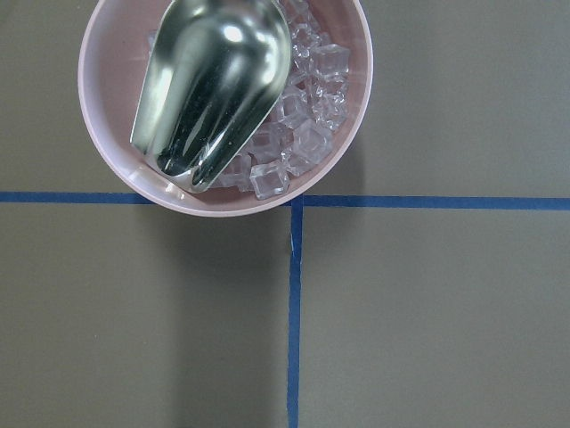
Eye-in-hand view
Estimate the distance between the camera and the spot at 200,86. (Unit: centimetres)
28.8
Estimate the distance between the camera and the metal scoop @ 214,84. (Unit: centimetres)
28.7
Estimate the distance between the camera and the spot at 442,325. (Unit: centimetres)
34.3
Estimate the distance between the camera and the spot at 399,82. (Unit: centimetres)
35.7
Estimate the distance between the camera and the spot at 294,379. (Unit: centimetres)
35.1
